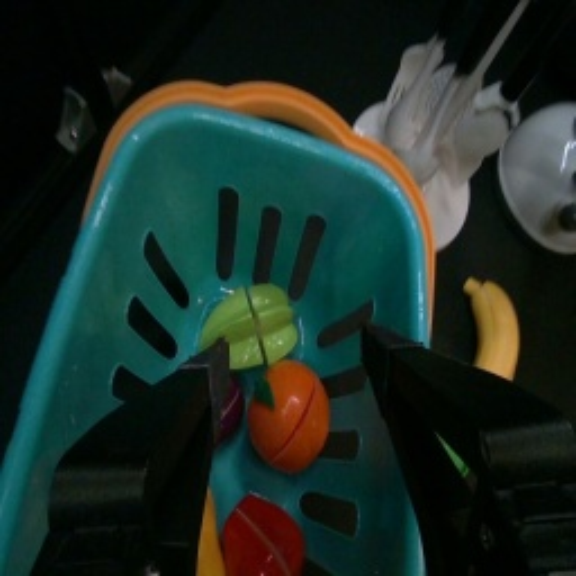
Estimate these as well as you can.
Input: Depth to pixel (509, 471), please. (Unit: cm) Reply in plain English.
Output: Depth: 7.1cm.
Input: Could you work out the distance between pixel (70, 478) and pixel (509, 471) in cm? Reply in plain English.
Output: Approximately 8.9cm.
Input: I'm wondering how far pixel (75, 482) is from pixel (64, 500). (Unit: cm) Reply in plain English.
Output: About 0.3cm.
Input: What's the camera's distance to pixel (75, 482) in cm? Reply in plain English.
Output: Approximately 7.0cm.
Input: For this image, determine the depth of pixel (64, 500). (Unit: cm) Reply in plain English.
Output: Roughly 6.9cm from the viewpoint.
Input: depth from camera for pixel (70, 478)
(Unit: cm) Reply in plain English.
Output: I'd say 7.0cm.
